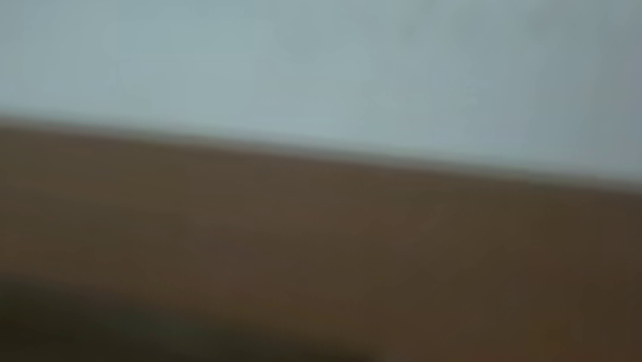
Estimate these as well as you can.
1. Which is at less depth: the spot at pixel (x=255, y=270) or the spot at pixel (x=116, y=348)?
spot at pixel (x=116, y=348)
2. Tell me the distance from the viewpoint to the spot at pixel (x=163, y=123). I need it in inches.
25
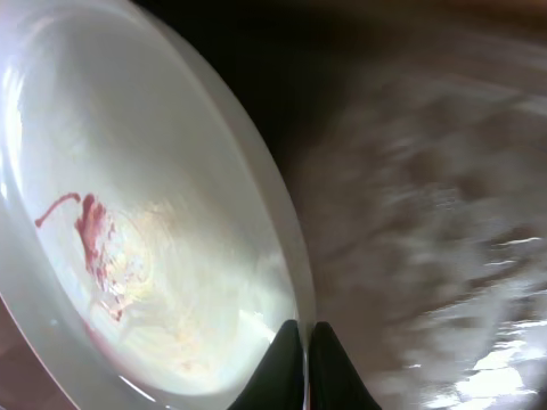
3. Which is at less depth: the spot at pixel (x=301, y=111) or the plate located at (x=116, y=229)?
spot at pixel (x=301, y=111)
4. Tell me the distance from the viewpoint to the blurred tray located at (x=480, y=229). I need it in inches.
5
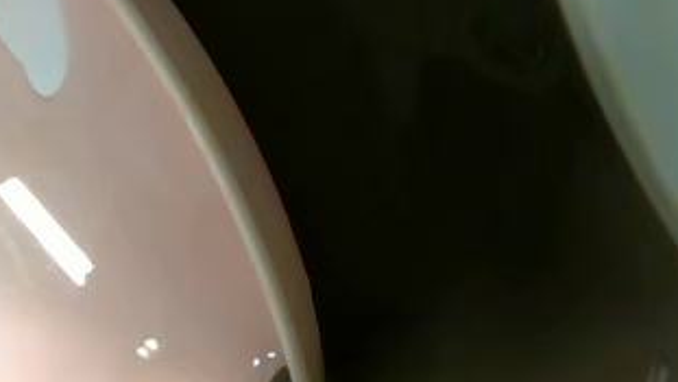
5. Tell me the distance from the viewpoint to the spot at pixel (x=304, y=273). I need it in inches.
4
